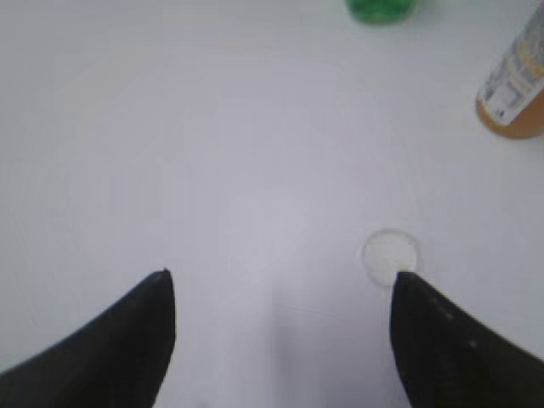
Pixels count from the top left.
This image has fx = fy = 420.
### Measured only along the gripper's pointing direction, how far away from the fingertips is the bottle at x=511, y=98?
16.3 centimetres

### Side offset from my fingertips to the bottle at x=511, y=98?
Right by 14.2 centimetres

